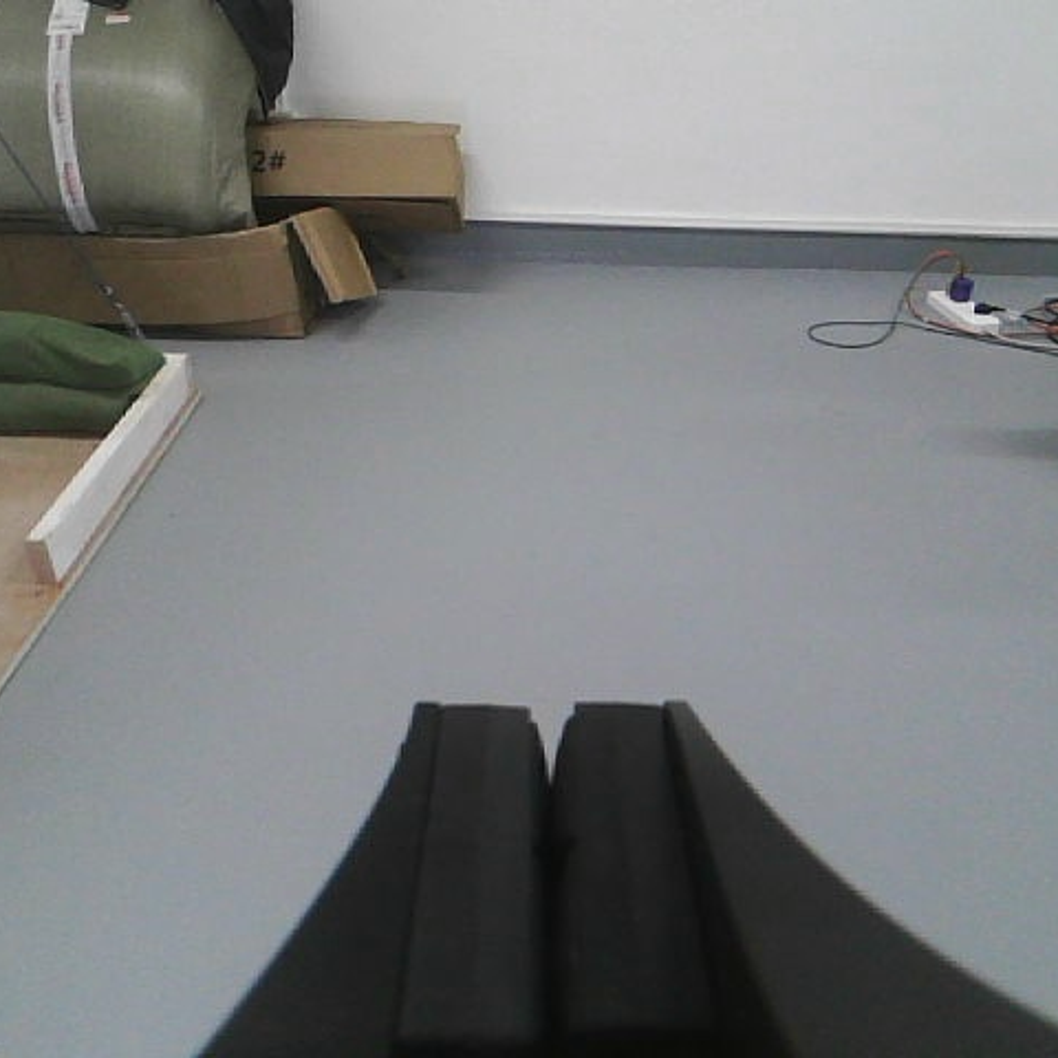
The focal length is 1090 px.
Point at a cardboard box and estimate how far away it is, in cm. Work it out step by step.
Pixel: (391, 175)
Edges: (357, 122), (357, 228)
Apparent size = 228 − 122 = 106 px
Physical size ≈ 23.8 cm
Depth = focal length × physical size ÷ apparent size = 1090 × 23.8 ÷ 106 = 244.7 cm
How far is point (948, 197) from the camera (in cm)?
280.2
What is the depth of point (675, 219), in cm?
286.2
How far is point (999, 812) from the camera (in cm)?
131.0
